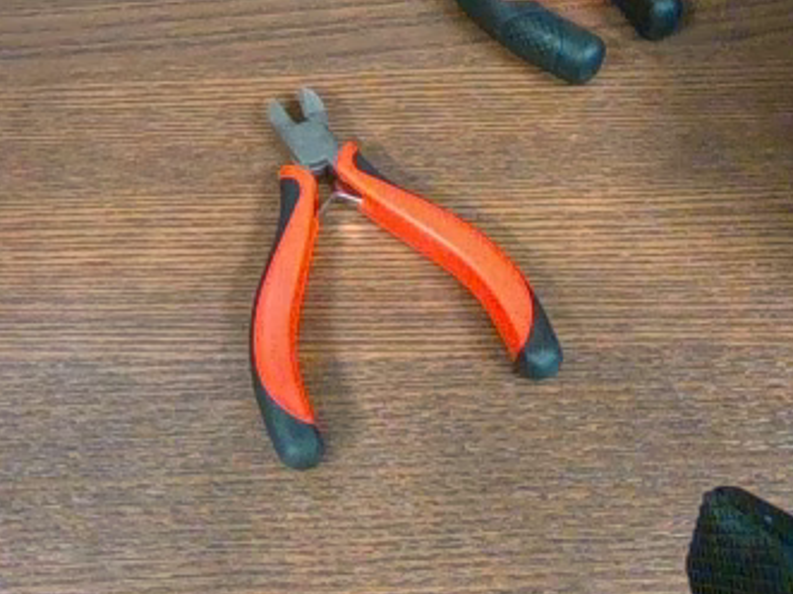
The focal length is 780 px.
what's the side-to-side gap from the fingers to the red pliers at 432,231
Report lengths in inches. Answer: Right by 1.1 inches
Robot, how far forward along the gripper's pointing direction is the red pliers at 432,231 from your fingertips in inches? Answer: ~4.5 inches
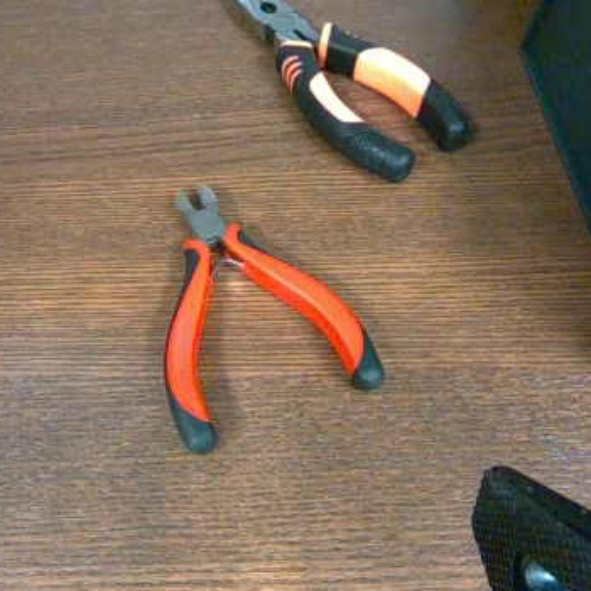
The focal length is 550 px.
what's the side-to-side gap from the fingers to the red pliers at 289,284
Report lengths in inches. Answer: Right by 1.0 inches
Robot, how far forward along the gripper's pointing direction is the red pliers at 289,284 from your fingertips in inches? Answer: ~4.5 inches
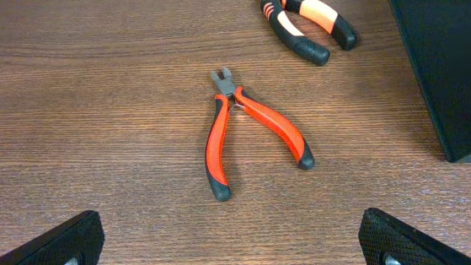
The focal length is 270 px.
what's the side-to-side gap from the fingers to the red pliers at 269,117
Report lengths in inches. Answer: Right by 1.1 inches
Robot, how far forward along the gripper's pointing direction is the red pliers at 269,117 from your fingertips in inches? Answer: ~4.5 inches
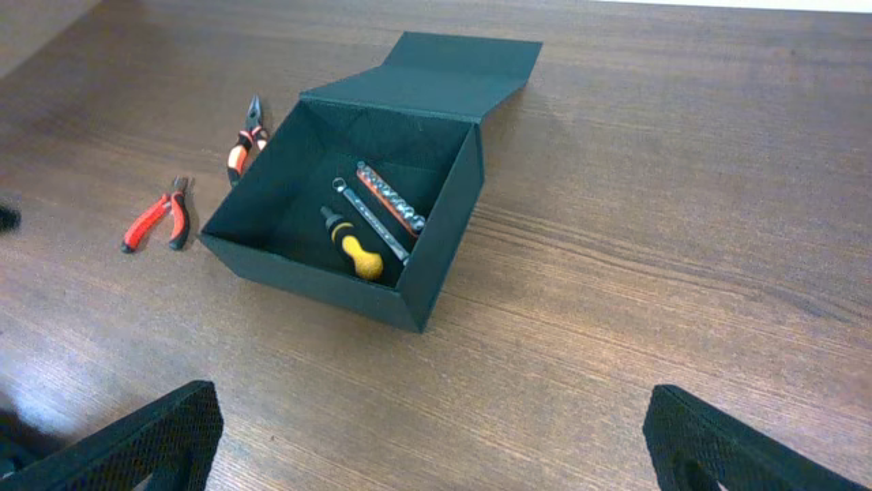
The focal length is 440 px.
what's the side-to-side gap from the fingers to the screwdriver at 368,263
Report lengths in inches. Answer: Left by 2.3 inches
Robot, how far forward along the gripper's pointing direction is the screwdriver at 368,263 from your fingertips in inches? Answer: ~11.1 inches
